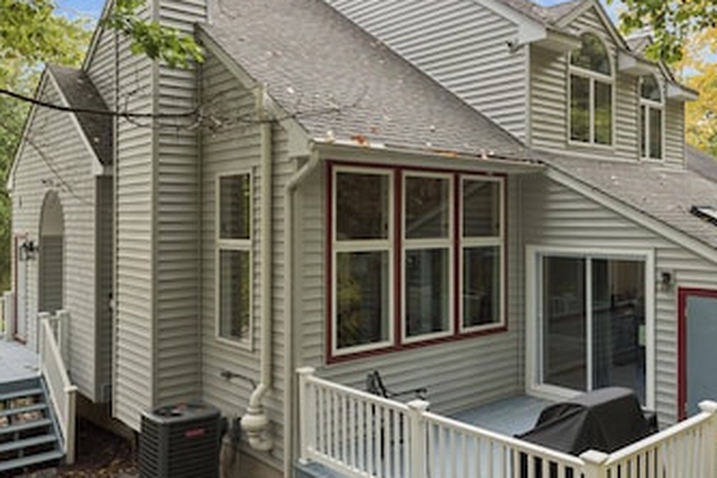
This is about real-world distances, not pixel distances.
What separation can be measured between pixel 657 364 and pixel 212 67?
6.27 m

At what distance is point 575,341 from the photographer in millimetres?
7930

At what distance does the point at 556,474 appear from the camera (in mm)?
4365

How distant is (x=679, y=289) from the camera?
6750mm

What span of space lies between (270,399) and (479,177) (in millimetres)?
3636

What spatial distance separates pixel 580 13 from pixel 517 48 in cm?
155

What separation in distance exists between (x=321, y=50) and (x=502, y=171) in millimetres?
3110

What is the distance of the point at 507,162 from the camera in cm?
751

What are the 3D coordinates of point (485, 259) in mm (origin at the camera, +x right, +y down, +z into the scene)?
(1681, 253, 8039)

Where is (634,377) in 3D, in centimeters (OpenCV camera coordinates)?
(340, 169, 748)

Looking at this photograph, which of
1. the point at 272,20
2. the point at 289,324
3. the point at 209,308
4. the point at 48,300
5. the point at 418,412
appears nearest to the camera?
the point at 418,412

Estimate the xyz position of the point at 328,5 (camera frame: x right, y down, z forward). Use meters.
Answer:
(-0.54, -4.41, 11.53)

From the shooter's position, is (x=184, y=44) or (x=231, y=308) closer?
(x=184, y=44)

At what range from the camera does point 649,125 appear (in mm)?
11211

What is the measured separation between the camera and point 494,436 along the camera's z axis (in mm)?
4721

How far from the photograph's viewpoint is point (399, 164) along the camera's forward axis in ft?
23.1

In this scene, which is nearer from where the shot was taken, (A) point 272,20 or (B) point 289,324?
(B) point 289,324

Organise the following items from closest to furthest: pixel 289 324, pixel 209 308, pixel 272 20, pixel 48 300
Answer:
pixel 289 324, pixel 209 308, pixel 272 20, pixel 48 300

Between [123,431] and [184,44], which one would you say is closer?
[184,44]

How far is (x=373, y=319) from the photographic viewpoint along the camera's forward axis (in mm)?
7088

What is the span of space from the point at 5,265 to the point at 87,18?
23.9ft

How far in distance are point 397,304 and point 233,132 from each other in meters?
2.70

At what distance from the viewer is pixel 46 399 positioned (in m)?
9.33
